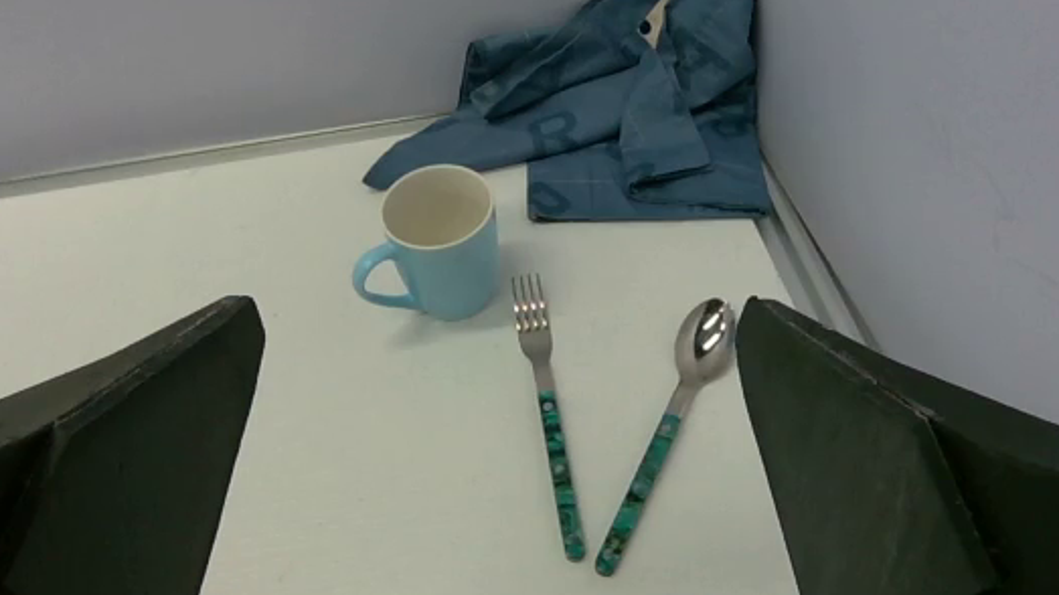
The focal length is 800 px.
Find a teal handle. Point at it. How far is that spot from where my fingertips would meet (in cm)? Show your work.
Where the fingertips would meet: pixel (493, 313), depth ~ 14.9 cm
Teal handle: pixel (642, 486), depth ~ 50.5 cm
Forward = object depth - fingertip depth = 50.5 - 14.9 = 35.6 cm
Right of the fingertips ~ 9.5 cm
Down from the fingertips ~ 16.0 cm
Distance = sqrt(forward**2 + right**2 + down**2) = sqrt(35.6**2 + 9.5**2 + 16.0**2) = 40.2 cm
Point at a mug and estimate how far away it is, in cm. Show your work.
Pixel: (440, 213)
Edge pixels: (417, 309), (451, 165)
Apparent span = sqrt((451 - 417)**2 + (309 - 165)**2) = 148 px
Physical span ~ 11.2 cm
Depth = focal length * physical span / apparent span = 800 * 11.2 / 148 = 60.5 cm
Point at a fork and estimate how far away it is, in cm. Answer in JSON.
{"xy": [529, 296], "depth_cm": 62.7}
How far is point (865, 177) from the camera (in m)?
0.58
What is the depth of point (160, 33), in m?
0.70
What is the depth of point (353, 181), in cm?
73.8
